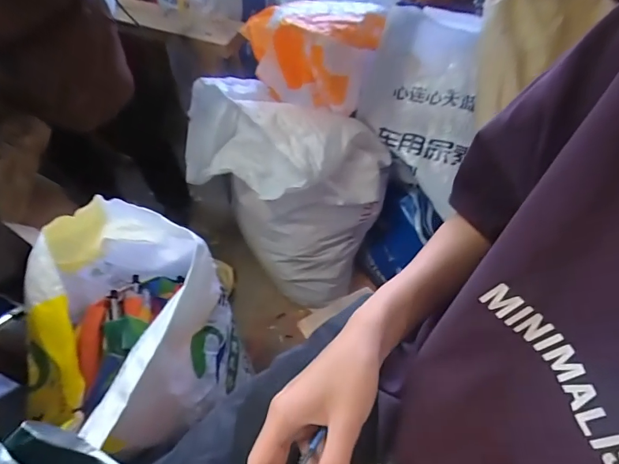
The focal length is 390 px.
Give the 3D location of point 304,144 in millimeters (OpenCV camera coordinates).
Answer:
(-14, -215, 957)

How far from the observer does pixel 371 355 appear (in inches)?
10.89

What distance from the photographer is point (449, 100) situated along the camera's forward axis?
1.07m

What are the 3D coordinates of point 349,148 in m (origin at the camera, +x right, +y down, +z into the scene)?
(0.103, -0.222, 1.045)

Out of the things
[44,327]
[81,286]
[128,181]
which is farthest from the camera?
[128,181]

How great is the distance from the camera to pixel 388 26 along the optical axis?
3.153ft

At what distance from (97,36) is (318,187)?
0.64 m

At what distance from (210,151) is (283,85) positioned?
0.31 meters

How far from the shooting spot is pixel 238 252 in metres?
1.38

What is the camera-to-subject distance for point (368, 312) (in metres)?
0.30

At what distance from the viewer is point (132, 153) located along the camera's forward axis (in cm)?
129.1

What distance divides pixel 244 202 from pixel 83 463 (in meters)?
0.92

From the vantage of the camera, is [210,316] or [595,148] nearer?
[595,148]

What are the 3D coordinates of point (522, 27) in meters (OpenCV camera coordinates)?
(0.527, -0.511, 1.004)

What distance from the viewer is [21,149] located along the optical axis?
0.99 m

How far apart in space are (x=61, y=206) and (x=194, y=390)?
899 mm

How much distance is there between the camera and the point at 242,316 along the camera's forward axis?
4.119ft

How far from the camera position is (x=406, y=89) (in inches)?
42.87

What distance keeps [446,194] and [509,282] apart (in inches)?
32.53

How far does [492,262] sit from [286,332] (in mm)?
1023

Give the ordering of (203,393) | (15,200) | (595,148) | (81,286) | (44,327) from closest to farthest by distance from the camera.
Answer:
(595,148), (44,327), (203,393), (81,286), (15,200)

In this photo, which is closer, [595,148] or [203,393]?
[595,148]

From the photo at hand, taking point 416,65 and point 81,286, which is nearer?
point 81,286
